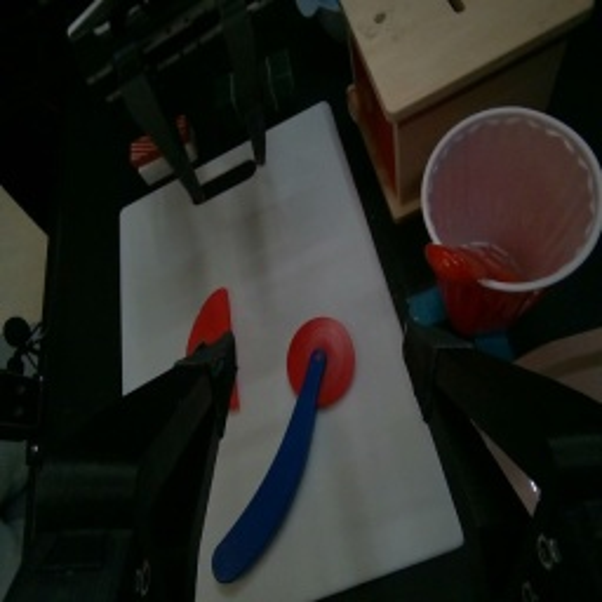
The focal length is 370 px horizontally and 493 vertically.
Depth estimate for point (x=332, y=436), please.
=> Estimated at 29.8 centimetres.
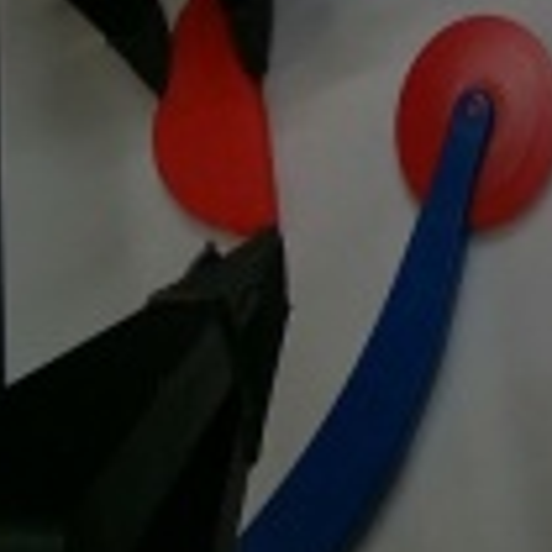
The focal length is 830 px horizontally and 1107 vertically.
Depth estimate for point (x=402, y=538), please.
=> Estimated at 26.8 centimetres.
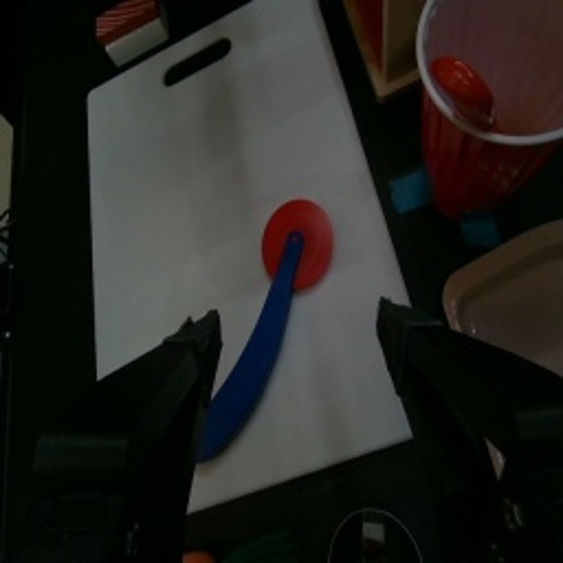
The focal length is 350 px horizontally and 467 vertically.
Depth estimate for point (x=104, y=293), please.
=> Estimated at 32.4 centimetres.
